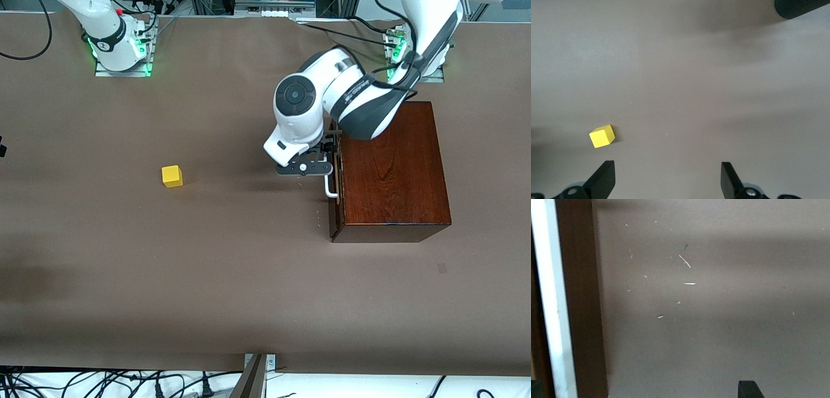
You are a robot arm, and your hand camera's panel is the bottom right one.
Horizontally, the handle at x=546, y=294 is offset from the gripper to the left.
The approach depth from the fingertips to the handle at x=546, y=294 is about 0.017 m.
